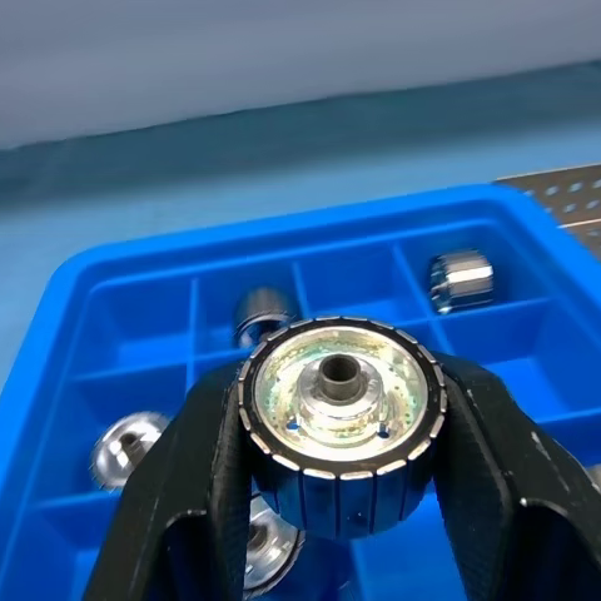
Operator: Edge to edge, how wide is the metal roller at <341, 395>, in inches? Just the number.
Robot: 1.3
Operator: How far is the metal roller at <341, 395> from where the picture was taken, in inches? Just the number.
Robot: 3.4
